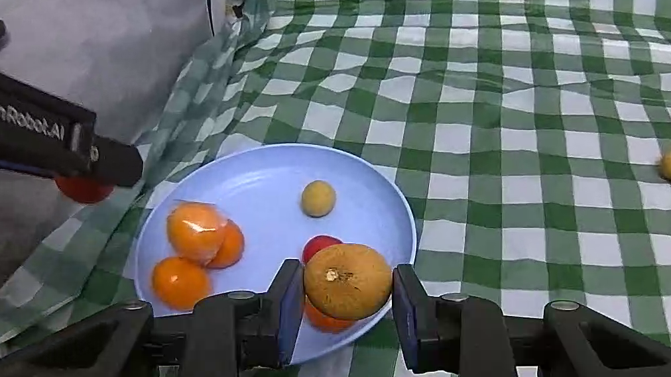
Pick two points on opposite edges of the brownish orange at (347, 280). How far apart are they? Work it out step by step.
Physical size ≈ 2.2 cm
Edge pixels: (344, 243), (352, 323)
Size in the image = √((352 − 344)² + (323 − 243)²) = 80 px
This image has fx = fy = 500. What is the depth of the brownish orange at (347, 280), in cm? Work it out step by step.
Depth = focal length × physical size / size in the image = 500 × 2.2 / 80 = 13.8 cm
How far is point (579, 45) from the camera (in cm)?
50.7
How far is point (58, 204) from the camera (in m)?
0.36
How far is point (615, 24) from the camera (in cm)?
54.4
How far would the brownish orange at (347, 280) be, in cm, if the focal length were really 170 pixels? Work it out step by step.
Depth = focal length × physical size / size in the image = 170 × 2.2 / 80 = 4.7 cm
